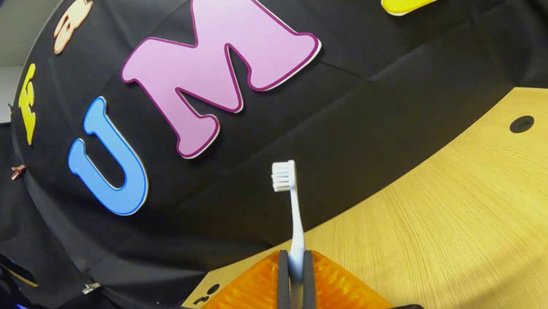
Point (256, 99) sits 40.6 centimeters from the camera.
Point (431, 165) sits 37.3 centimeters from the camera.
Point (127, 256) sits 66.1 centimeters from the camera.
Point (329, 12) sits 32.8 centimeters from the camera.
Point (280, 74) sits 38.1 centimeters from the camera.
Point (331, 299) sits 8.3 centimeters from the camera.
